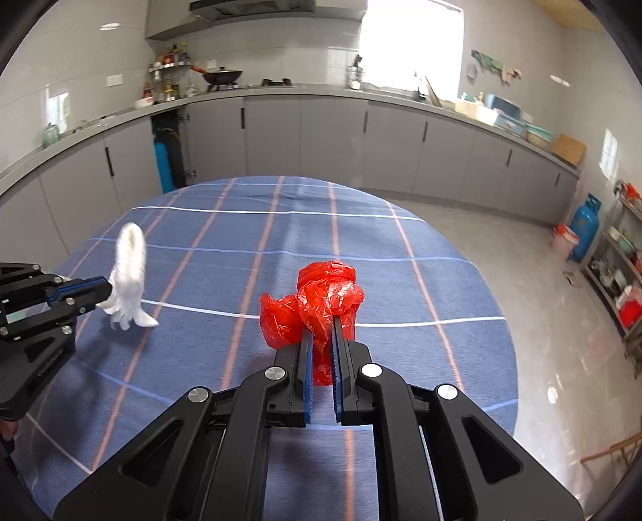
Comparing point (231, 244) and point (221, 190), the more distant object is point (221, 190).
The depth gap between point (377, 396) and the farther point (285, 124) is 142 cm.
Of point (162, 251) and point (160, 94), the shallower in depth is point (162, 251).
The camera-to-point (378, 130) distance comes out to 149 cm.
